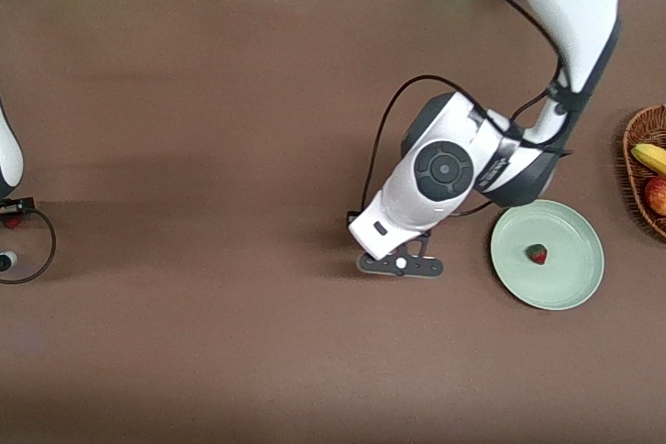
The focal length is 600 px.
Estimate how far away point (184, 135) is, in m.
1.15
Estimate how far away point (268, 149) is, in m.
1.14
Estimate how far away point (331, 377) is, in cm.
100.5
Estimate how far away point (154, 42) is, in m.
1.21
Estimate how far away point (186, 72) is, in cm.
119.1
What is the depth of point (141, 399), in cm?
99.5
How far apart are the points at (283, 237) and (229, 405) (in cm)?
30.1
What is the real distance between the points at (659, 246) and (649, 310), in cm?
12.2
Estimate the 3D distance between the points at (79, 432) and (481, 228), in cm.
77.6
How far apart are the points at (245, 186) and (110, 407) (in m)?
0.45
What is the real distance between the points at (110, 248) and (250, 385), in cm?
34.6
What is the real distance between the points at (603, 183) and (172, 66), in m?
0.85
